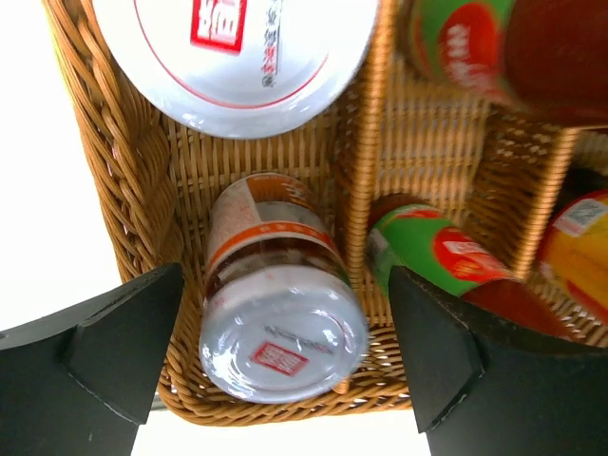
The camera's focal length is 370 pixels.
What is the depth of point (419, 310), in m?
0.111
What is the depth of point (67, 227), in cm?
20.7
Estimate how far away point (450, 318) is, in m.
0.089
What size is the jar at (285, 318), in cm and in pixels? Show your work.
True size ≈ 10.4 cm
Edge pixels: (278, 402), (297, 180)
Size in the image = √((297 − 278)² + (402 − 180)²) = 223 px
